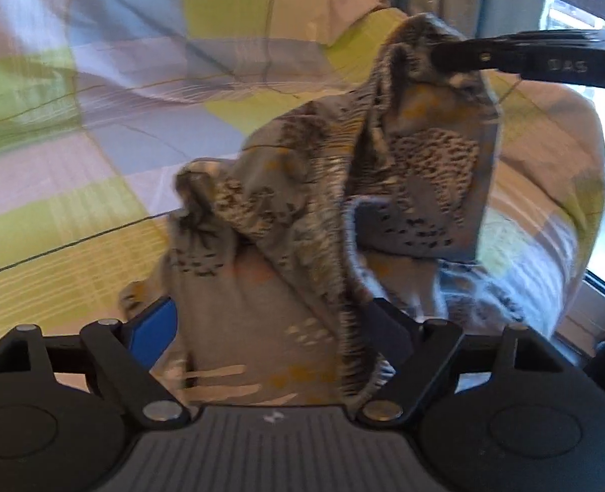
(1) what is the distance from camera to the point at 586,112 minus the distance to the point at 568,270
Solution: 6.0 cm
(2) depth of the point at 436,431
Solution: 5.6 cm
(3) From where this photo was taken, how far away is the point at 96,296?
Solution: 21.6 cm
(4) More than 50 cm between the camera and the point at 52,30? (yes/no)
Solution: no
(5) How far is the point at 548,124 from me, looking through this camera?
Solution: 48.1 cm
